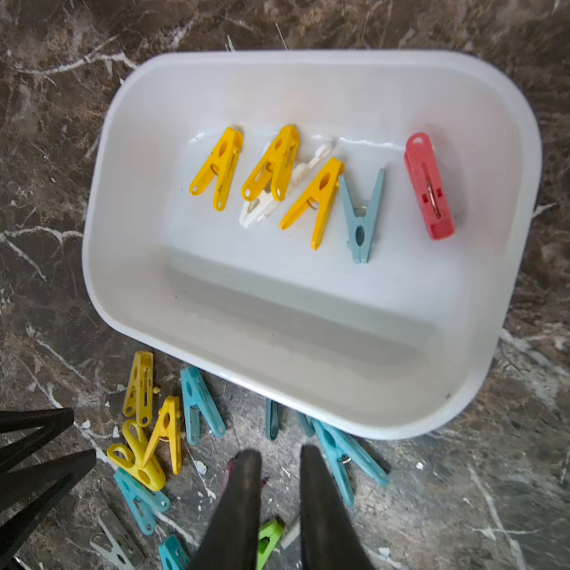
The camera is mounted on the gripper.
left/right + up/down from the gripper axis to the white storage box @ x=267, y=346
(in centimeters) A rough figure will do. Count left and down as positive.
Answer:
[1, 5]
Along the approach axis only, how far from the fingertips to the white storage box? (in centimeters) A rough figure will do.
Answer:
12
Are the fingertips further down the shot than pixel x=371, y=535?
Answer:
no
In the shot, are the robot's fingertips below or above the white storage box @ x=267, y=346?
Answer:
below
